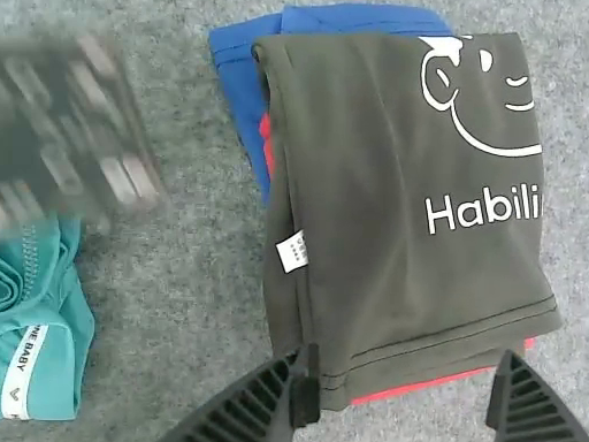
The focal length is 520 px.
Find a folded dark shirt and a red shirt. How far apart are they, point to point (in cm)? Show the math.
Folded dark shirt: at (413, 182), depth: about 26.3 cm
Red shirt: at (406, 390), depth: about 29.9 cm
Offset across the image: about 11.4 cm
Depth offset = 29.9 - 26.3 = 3.6 cm
Total distance = sqrt(offset across the image^2 + depth offset^2) = sqrt(11.4^2 + 3.6^2) = 12.0 cm
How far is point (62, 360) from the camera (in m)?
0.236
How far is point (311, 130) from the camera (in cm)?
22.0
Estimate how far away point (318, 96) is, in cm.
22.3
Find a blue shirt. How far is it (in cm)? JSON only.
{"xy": [236, 50], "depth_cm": 28.3}
